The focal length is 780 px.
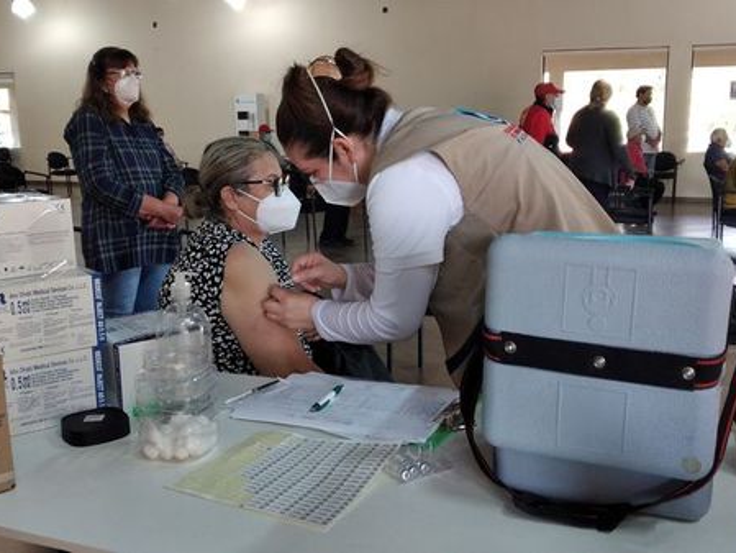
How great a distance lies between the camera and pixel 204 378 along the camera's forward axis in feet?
4.66

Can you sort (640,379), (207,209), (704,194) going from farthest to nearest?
1. (704,194)
2. (207,209)
3. (640,379)

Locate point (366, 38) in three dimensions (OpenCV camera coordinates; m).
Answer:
(-0.02, -3.19, 10.51)

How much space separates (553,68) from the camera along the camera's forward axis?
388 inches

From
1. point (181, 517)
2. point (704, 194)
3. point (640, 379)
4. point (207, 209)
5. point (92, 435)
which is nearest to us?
point (640, 379)

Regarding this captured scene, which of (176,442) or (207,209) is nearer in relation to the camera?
(176,442)

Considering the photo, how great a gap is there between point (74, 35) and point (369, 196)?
12346 mm

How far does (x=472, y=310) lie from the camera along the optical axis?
140 centimetres

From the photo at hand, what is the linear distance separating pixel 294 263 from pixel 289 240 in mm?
5476

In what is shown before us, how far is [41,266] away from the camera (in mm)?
1358

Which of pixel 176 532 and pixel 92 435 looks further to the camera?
pixel 92 435

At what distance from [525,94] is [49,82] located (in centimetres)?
765

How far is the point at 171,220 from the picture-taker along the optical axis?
2.94 meters

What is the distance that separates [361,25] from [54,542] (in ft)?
33.5

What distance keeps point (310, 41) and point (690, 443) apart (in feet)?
34.7

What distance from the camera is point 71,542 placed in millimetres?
999

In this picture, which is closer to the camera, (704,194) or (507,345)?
(507,345)

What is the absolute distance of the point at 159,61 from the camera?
11849mm

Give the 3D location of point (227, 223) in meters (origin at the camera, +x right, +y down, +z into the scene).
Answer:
(-0.36, -0.13, 1.98)

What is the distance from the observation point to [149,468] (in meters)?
1.19

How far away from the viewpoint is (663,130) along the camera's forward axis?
943cm

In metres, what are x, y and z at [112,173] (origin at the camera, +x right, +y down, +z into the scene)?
(-0.92, -0.37, 2.83)

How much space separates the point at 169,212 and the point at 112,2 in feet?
33.8
